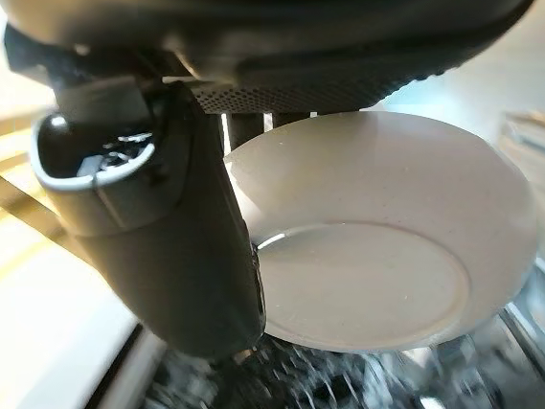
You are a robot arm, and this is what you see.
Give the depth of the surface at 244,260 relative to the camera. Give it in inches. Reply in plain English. Looking through the camera, the surface at 244,260 is about 3.1 inches away.
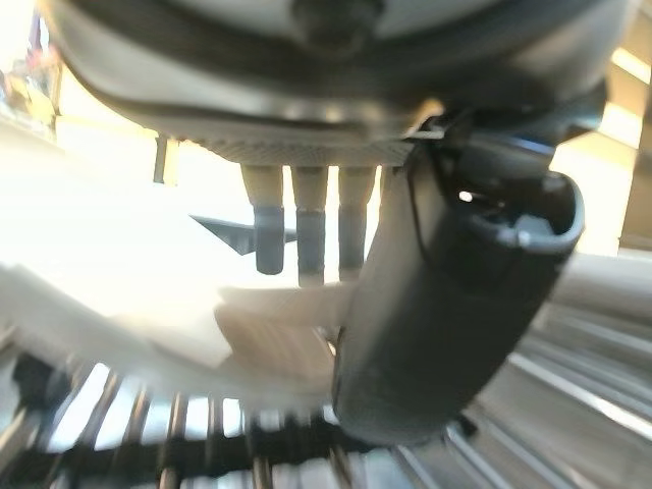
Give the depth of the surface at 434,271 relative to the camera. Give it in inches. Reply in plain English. Looking through the camera, the surface at 434,271 is about 2.2 inches away.
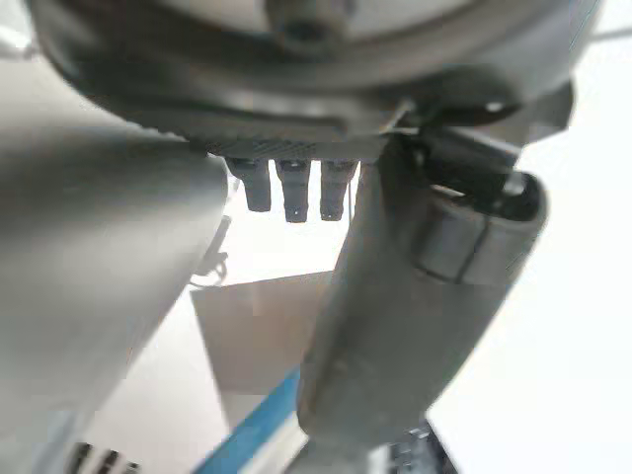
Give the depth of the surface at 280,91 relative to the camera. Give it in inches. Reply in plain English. Looking through the camera, the surface at 280,91 is about 2.1 inches away.
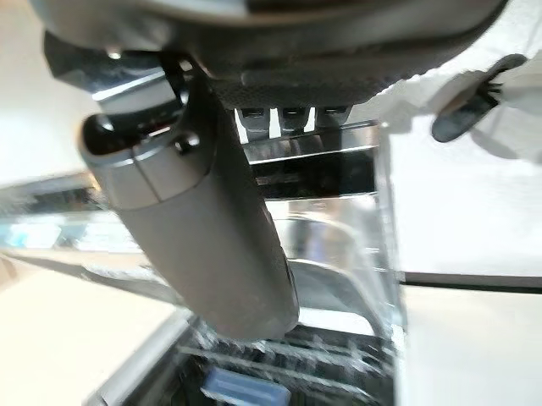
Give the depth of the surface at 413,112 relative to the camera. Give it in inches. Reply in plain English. Looking through the camera, the surface at 413,112 is about 23.2 inches away.
